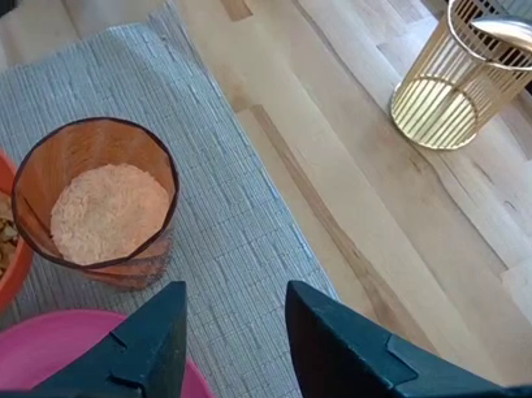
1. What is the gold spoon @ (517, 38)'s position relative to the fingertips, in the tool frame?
right by 5.8in / up by 3.0in / forward by 5.4in
